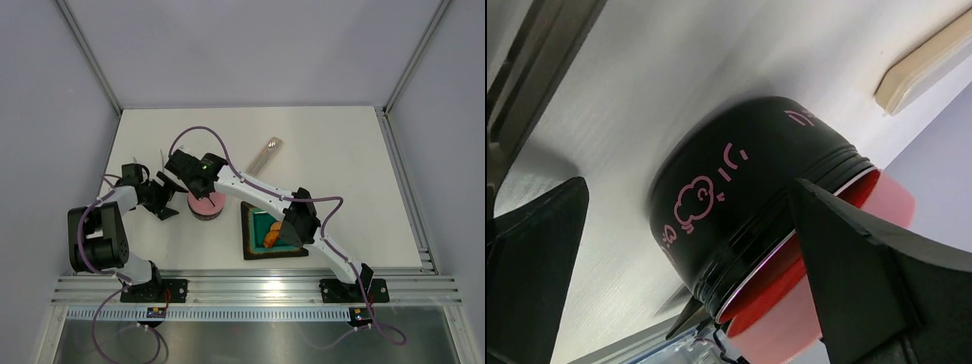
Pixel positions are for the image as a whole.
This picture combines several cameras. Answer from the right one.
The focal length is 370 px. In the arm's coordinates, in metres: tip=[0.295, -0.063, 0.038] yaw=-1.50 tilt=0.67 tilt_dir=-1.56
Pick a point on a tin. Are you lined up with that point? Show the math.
Tin: pixel (936, 52)
Going straight down, the gripper lands at: (646, 137)
Gap right in the image ≈ 0.279 m
Gap up in the image ≈ -0.075 m (measured in the arm's xy plane; from this camera angle, the point appears above the landing spot)
Image right, in the arm's axes = (cos(yaw), sin(yaw)) = (cos(-1.50), sin(-1.50)) = (0.071, -0.997)
Image up, in the arm's axes = (-sin(yaw), cos(yaw)) = (0.997, 0.071)
Move = gap right × image right + gap up × image up = 0.279 × (0.071, -0.997) + (-0.075) × (0.997, 0.071) = (-0.055, -0.283) m
Target = tip + move = (0.295, -0.063) + (-0.055, -0.283) = (0.240, -0.346) m
Length of the move = √((-0.055)² + (-0.283)²) = 0.288 m
Lined up (within 0.02 m)? 0.288 ≥ 0.02, so no
